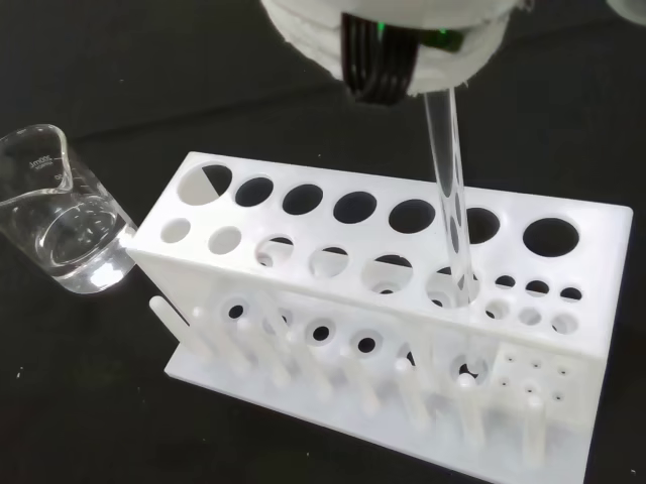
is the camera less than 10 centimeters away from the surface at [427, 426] No.
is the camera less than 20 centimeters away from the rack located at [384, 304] No.
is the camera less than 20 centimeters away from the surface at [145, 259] No.
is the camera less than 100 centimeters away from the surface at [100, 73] Yes.
